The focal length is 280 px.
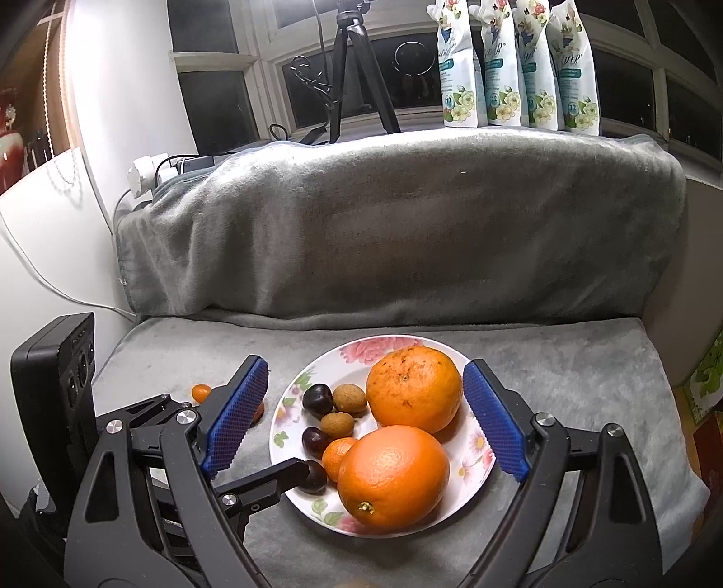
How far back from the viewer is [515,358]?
0.24 m

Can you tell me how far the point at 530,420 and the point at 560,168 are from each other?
0.673 ft

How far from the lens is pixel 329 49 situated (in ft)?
2.37

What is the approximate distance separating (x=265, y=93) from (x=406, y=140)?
0.94m

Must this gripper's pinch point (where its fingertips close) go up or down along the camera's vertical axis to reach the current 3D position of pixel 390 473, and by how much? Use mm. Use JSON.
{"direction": "down", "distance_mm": 57}

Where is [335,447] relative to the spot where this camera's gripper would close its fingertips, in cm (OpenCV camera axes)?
(-2.1, 8.0, 4.8)

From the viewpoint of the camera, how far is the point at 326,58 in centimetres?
75.3

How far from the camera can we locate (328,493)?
0.16 metres

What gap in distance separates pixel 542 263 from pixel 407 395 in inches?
7.01

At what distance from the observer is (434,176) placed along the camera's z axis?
0.21 metres

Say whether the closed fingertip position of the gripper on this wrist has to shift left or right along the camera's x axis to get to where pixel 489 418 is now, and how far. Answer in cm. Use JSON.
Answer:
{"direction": "right", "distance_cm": 4.4}

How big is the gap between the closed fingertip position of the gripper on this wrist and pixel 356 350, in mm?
134

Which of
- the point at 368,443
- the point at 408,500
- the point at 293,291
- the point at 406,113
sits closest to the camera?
the point at 408,500

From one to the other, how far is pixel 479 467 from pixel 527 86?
17.71 inches

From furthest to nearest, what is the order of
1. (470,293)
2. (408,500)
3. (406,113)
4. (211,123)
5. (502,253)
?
1. (406,113)
2. (211,123)
3. (470,293)
4. (502,253)
5. (408,500)

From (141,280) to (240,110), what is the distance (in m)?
0.78

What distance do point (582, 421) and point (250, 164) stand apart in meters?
0.41

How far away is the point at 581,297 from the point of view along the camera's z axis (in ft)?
0.76

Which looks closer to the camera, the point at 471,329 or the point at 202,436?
the point at 202,436

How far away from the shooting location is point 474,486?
135 millimetres

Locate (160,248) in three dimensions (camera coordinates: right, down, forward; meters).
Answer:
(-0.311, -0.057, 0.341)

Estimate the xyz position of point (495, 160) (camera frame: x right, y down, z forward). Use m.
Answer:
(0.106, -0.100, 0.189)

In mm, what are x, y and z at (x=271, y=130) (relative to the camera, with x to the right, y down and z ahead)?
(-348, -588, 901)

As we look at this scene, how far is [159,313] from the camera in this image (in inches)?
16.41

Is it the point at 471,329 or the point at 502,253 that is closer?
the point at 502,253

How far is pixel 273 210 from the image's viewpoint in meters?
0.26
